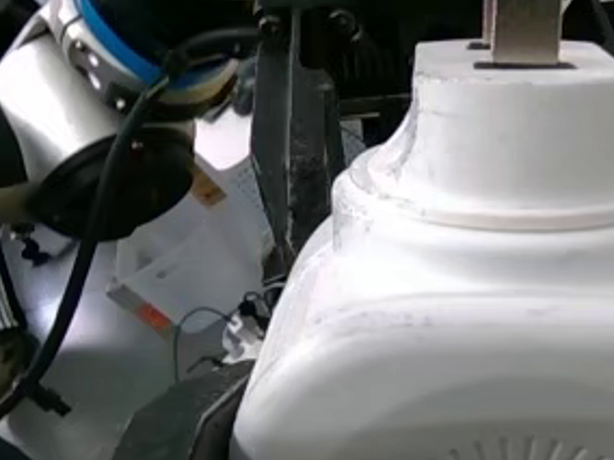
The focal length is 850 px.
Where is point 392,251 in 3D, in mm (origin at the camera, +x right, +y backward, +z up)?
(8, -77, -2)

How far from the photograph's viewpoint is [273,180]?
0.134m

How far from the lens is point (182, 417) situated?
0.082m

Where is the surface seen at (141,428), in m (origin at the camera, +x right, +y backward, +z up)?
(-0.015, -0.081, -0.019)

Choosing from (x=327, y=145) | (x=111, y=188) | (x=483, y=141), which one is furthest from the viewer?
(x=111, y=188)

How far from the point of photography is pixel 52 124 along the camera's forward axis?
31.9cm

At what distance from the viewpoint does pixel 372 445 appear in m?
0.073

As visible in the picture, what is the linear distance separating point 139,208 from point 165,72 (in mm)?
61

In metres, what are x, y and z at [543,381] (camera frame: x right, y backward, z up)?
(0.020, -0.070, -0.013)

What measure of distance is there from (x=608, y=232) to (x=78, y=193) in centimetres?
27.1

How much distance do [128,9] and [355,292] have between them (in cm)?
23.2

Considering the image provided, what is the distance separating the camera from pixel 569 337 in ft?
0.226

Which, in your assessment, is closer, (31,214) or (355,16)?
(355,16)

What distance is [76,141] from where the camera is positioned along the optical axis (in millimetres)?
316

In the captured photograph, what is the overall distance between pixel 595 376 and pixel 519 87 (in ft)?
0.084

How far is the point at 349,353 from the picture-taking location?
0.234 ft

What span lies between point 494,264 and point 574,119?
1.4 centimetres

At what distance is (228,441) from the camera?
0.084 m

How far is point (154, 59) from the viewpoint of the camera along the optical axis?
0.980 feet

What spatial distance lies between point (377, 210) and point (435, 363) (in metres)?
0.017

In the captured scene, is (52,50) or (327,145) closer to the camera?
(327,145)

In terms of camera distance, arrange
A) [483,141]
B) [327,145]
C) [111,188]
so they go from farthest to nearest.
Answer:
[111,188], [327,145], [483,141]
